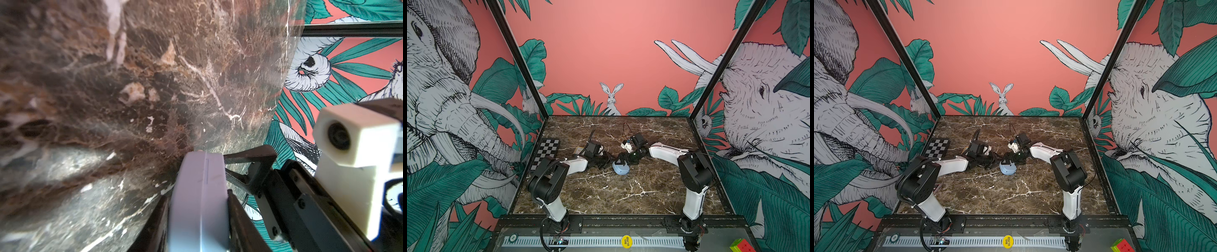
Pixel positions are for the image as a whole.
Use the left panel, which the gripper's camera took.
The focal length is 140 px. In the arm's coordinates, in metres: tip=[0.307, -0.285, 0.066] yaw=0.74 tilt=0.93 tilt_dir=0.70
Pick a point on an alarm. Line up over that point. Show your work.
Alarm: at (196, 196)
Going straight down, the gripper lands at: (197, 202)
Error right in the image ~ 0.000 m
Error up in the image ~ 0.004 m
Image right, in the arm's axes = (cos(yaw), sin(yaw)) = (cos(0.74), sin(0.74)) = (0.738, 0.674)
Image up, in the arm's axes = (-sin(yaw), cos(yaw)) = (-0.674, 0.738)
Move = error right * image right + error up * image up = 0.000 * (0.738, 0.674) + 0.004 * (-0.674, 0.738) = (-0.003, 0.003) m
New position = tip + move = (0.307, -0.285) + (-0.003, 0.003) = (0.304, -0.282) m
Distance to move = sqrt((-0.003)**2 + 0.003**2) = 0.004 m
Lined up already (within 0.02 m)? 0.004 < 0.02, so yes
